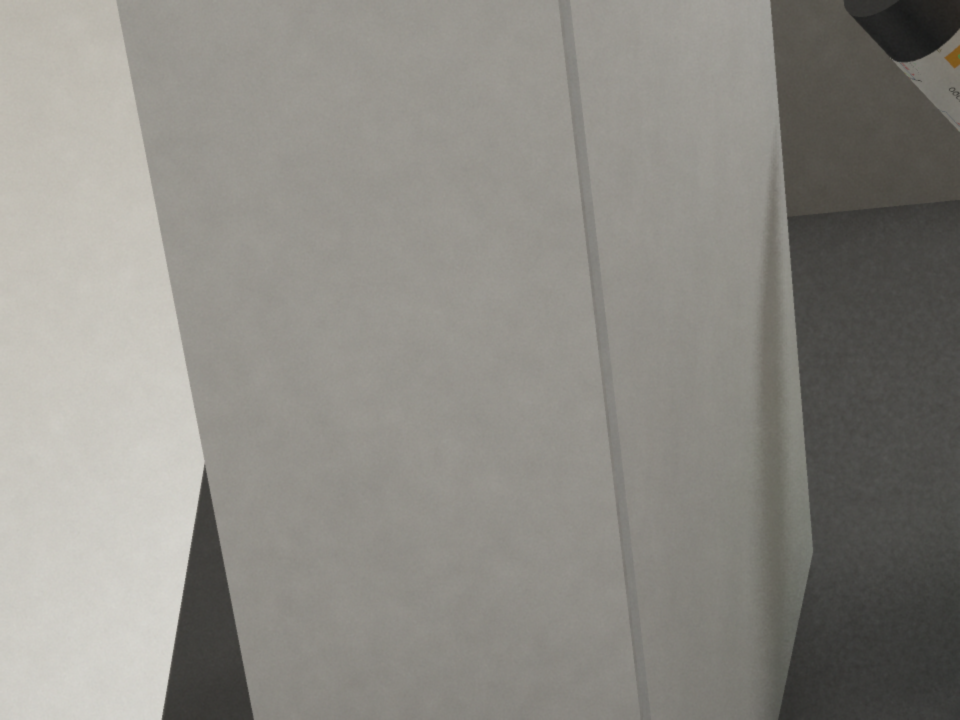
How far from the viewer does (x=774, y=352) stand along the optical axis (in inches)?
68.87

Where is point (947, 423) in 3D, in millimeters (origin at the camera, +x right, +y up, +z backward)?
(302, -41, -2018)

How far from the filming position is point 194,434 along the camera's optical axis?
331.9 centimetres

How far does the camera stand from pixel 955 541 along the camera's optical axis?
74.86 inches

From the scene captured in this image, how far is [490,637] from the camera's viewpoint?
4.517 feet

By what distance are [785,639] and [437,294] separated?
573mm

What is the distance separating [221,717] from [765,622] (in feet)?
1.101

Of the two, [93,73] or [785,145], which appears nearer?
[785,145]

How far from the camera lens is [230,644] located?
189.8 cm

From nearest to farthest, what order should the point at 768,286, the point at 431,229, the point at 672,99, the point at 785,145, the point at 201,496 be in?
the point at 431,229 < the point at 672,99 < the point at 768,286 < the point at 201,496 < the point at 785,145

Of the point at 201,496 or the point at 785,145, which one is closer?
the point at 201,496

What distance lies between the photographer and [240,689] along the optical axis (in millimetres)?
1856

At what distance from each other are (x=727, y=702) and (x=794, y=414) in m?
0.280

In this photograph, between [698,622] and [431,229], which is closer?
[431,229]

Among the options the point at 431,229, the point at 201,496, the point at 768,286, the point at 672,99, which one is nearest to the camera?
the point at 431,229

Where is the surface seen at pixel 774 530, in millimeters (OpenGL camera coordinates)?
(165, -96, -1752)

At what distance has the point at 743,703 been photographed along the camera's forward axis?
1646mm

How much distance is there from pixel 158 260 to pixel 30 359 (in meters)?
0.242

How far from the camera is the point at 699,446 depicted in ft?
4.951

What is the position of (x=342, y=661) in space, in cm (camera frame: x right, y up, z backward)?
(-6.2, -13.5, -140.1)

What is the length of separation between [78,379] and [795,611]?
173.8 cm

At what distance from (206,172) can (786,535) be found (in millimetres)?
617

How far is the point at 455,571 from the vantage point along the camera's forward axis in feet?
4.469
